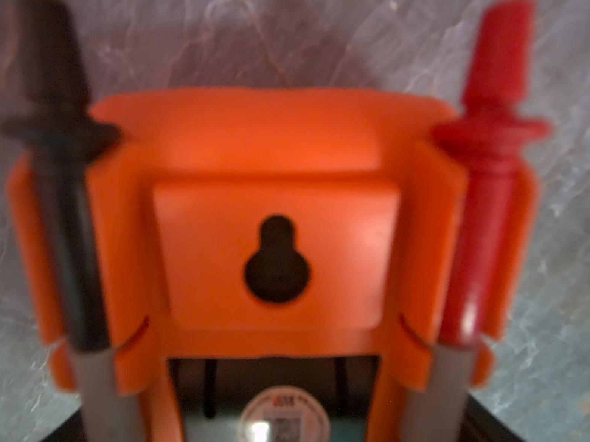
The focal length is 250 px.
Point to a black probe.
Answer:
[65,190]

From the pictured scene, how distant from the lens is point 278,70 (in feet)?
0.222

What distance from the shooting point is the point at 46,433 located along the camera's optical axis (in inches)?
3.99

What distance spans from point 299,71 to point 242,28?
0.057 feet

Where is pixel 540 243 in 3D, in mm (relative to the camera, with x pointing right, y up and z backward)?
(92, -8, -102)

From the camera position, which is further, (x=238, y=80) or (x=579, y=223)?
(x=579, y=223)

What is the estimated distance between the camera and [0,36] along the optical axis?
5.6 centimetres

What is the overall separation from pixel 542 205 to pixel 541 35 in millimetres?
51

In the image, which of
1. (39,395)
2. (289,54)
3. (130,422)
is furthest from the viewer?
(39,395)

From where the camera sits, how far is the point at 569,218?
10.0 cm

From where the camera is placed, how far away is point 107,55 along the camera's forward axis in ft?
0.199

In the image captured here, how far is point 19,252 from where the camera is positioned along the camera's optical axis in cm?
7.4

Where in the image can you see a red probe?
(485, 190)

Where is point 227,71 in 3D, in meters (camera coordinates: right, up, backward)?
(-0.018, 0.037, -0.066)

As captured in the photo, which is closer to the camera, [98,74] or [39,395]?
[98,74]

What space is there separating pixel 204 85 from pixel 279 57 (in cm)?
2.1

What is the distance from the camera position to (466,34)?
0.072m

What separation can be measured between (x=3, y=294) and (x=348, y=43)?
0.130 metres

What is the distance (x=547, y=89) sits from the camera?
0.266 feet
